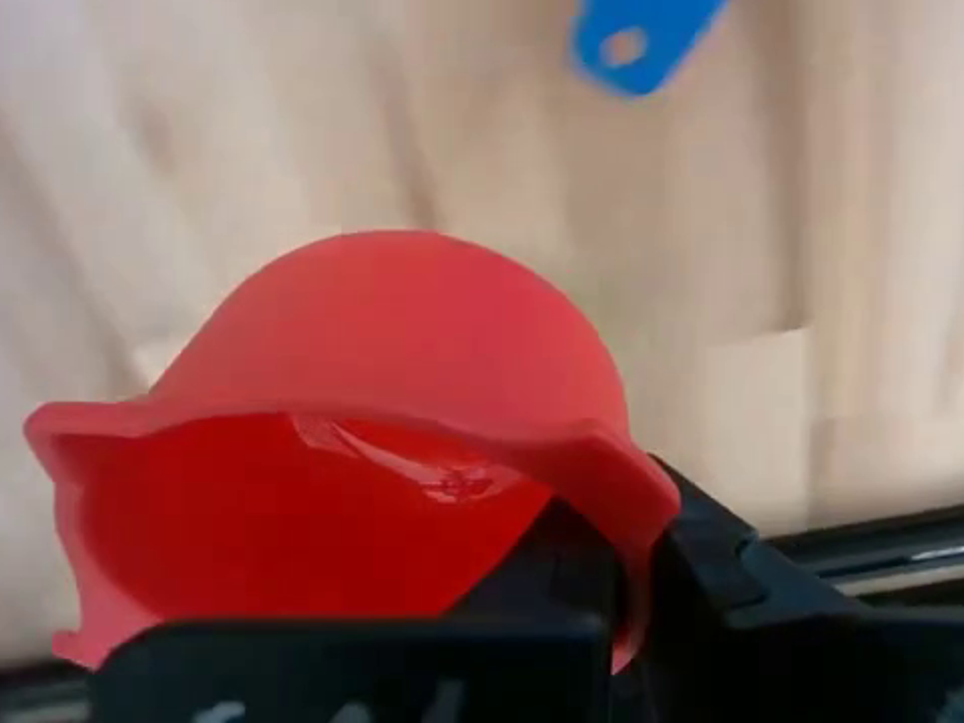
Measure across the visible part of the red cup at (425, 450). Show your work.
Real size ~ 6.9 cm
Edges: (33, 449), (639, 451)
Size in the image = sqrt((639 - 33)**2 + (451 - 449)**2) = 606 px
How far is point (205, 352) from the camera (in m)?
0.081
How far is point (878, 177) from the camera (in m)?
0.241
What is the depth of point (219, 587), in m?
0.100
